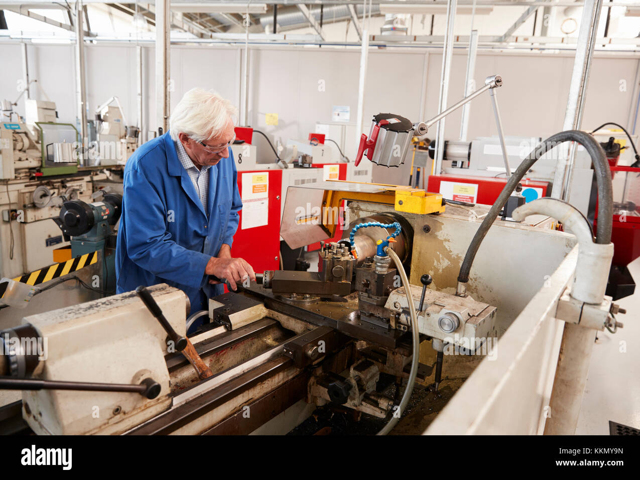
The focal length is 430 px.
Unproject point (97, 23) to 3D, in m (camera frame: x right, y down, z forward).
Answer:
(-3.51, -3.42, 6.75)

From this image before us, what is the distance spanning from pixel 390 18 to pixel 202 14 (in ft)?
9.30

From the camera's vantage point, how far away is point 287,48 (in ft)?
20.1

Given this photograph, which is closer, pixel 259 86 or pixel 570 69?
pixel 570 69

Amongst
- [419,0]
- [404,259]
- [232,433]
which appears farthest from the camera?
[419,0]

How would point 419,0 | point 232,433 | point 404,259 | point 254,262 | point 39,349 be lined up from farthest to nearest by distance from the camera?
point 419,0
point 254,262
point 404,259
point 232,433
point 39,349

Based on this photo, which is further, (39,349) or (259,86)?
(259,86)

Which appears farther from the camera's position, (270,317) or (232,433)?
(270,317)

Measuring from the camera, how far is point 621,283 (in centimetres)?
277

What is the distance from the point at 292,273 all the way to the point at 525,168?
687mm

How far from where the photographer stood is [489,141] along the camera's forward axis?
2963 mm

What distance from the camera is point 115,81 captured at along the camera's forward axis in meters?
6.79

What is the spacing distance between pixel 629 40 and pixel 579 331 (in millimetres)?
5317

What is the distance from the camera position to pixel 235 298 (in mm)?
1216

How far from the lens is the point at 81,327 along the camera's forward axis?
0.68 meters

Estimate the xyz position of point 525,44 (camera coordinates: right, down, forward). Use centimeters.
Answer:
(250, -237, 517)

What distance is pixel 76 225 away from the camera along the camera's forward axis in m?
2.15

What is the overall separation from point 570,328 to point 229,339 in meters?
0.78

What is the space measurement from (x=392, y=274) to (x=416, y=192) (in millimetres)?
396

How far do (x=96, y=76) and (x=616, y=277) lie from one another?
7.41m

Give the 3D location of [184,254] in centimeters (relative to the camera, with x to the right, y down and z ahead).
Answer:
(-42, 4, 133)

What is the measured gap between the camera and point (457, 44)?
548cm

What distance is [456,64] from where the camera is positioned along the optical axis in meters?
5.64
